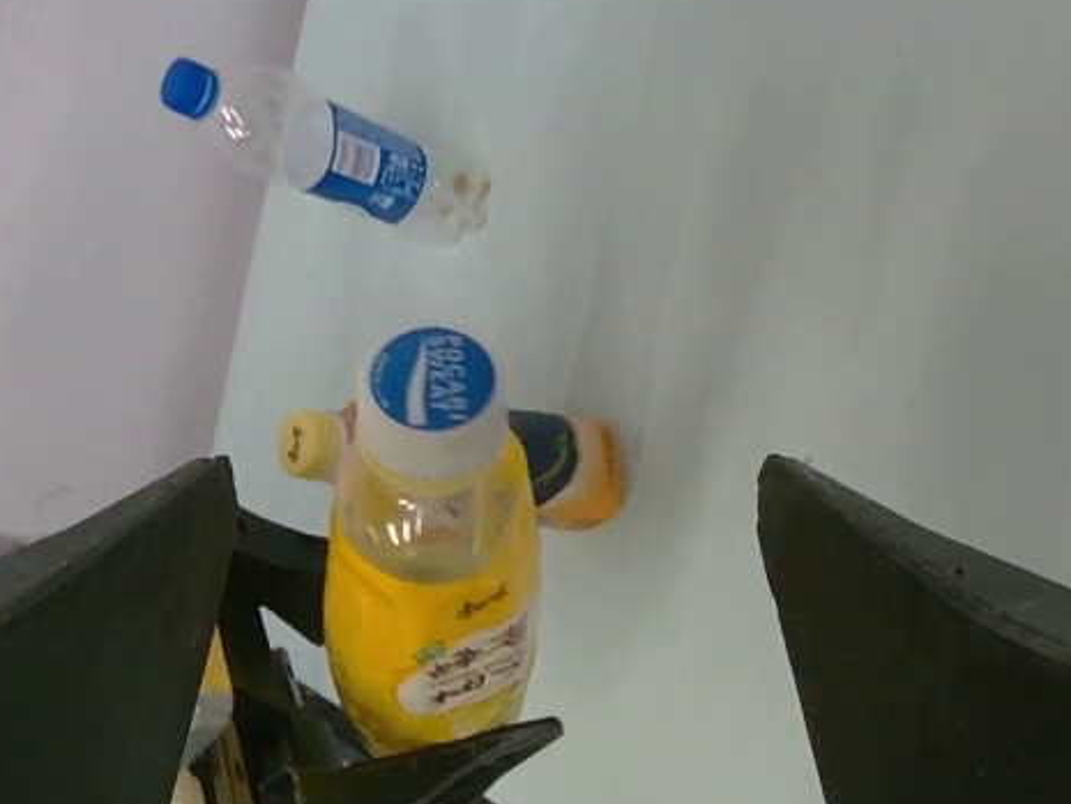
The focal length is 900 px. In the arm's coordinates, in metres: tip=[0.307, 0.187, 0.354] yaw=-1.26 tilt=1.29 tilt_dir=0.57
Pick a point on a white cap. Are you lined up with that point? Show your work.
White cap: pixel (431, 411)
Going straight down, the gripper lands at: (1031, 582)
Gap right in the image ≈ -0.024 m
Gap up in the image ≈ 0.017 m
Image right, in the arm's axes = (cos(yaw), sin(yaw)) = (cos(-1.26), sin(-1.26)) = (0.306, -0.952)
Image up, in the arm's axes = (-sin(yaw), cos(yaw)) = (0.952, 0.306)
Move = gap right × image right + gap up × image up = -0.024 × (0.306, -0.952) + 0.017 × (0.952, 0.306) = (0.009, 0.028) m
Target = tip + move = (0.307, 0.187) + (0.009, 0.028) = (0.316, 0.215) m
Length of the move = √(0.009² + 0.028²) = 0.029 m
Lined up (within 0.02 m)? 0.029 ≥ 0.02, so no
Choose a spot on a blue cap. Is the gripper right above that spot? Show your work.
Blue cap: pixel (192, 84)
Going straight down, the gripper lands at: (1031, 582)
Gap right in the image ≈ -0.310 m
Gap up in the image ≈ 0.273 m
Image right, in the arm's axes = (cos(yaw), sin(yaw)) = (cos(-1.26), sin(-1.26)) = (0.306, -0.952)
Image up, in the arm's axes = (-sin(yaw), cos(yaw)) = (0.952, 0.306)
Move = gap right × image right + gap up × image up = -0.310 × (0.306, -0.952) + 0.273 × (0.952, 0.306) = (0.165, 0.379) m
Target = tip + move = (0.307, 0.187) + (0.165, 0.379) = (0.472, 0.566) m
Length of the move = √(0.165² + 0.379²) = 0.413 m
Lined up (within 0.02 m)? 0.413 ≥ 0.02, so no
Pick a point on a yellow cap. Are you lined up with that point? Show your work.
Yellow cap: pixel (309, 445)
Going straight down, the gripper lands at: (1031, 582)
Gap right in the image ≈ -0.215 m
Gap up in the image ≈ 0.059 m
Image right, in the arm's axes = (cos(yaw), sin(yaw)) = (cos(-1.26), sin(-1.26)) = (0.306, -0.952)
Image up, in the arm's axes = (-sin(yaw), cos(yaw)) = (0.952, 0.306)
Move = gap right × image right + gap up × image up = -0.215 × (0.306, -0.952) + 0.059 × (0.952, 0.306) = (-0.010, 0.223) m
Target = tip + move = (0.307, 0.187) + (-0.010, 0.223) = (0.297, 0.410) m
Length of the move = √((-0.010)² + 0.223²) = 0.223 m
Lined up (within 0.02 m)? 0.223 ≥ 0.02, so no
